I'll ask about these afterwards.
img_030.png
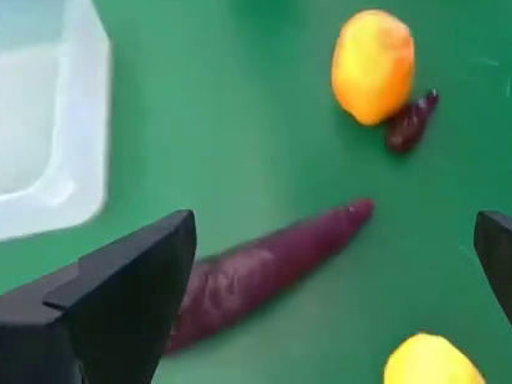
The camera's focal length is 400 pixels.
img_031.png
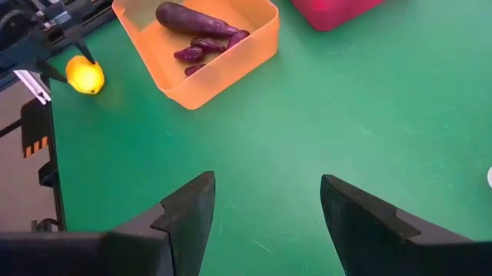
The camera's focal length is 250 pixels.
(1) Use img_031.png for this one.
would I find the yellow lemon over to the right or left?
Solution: left
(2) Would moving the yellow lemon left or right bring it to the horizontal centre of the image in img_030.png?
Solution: left
